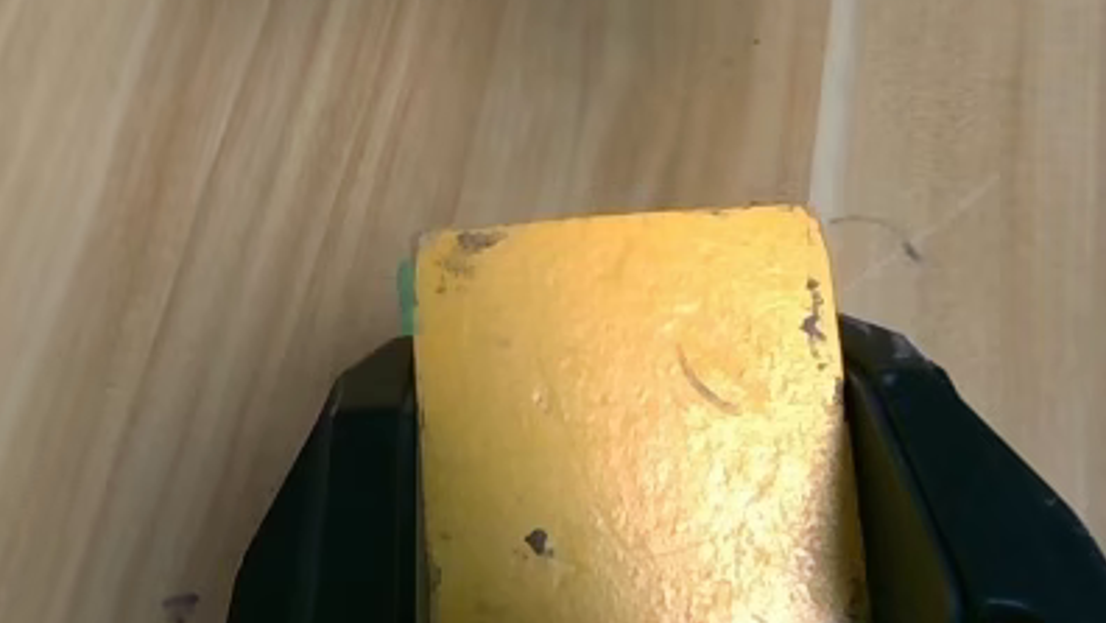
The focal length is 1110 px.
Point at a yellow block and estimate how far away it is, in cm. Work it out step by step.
Pixel: (635, 440)
Endpoints: (423, 452), (841, 427)
Size in the image = √((841 − 423)² + (452 − 427)²) = 419 px
Real size ≈ 4.1 cm
Depth = focal length × real size ÷ size in the image = 1110 × 4.1 ÷ 419 = 10.9 cm
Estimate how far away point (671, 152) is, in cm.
26.0
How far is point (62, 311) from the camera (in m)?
0.239
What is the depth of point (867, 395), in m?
0.106
